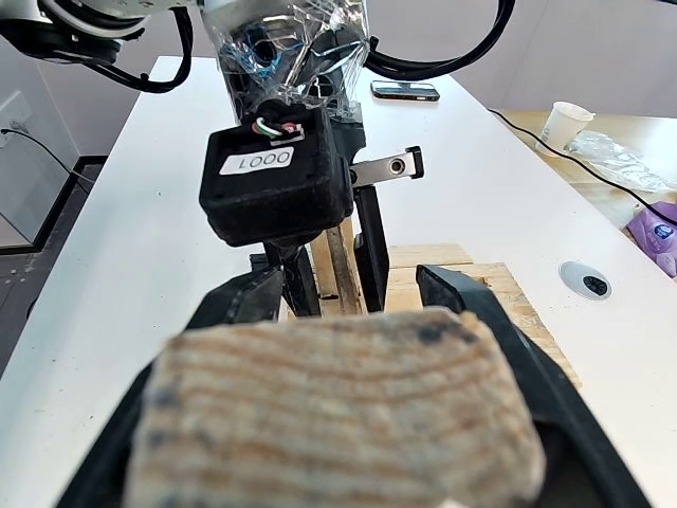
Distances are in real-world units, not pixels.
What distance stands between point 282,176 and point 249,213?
0.051 ft

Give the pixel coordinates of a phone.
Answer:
(403, 90)

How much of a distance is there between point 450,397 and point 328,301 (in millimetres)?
129

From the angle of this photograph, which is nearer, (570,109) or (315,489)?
(315,489)

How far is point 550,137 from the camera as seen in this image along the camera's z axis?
0.607 metres

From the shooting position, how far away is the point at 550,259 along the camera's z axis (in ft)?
1.255

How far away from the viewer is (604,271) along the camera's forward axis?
0.376 meters

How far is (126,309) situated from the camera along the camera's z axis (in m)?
0.293

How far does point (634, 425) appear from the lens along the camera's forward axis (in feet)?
0.845

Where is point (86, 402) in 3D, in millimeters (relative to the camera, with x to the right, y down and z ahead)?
(-192, 101, 238)

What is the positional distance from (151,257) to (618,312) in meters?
0.492

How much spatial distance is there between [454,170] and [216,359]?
51.2 cm

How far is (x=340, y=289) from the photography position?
0.178 m

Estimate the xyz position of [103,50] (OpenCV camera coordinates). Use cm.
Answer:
(-16.8, -15.1, 22.2)

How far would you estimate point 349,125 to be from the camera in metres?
0.149

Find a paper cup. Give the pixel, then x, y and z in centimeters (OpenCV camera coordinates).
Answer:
(571, 114), at (40.9, -27.2, 57.8)

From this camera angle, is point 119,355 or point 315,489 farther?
point 119,355

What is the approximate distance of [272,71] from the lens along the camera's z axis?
0.121 meters
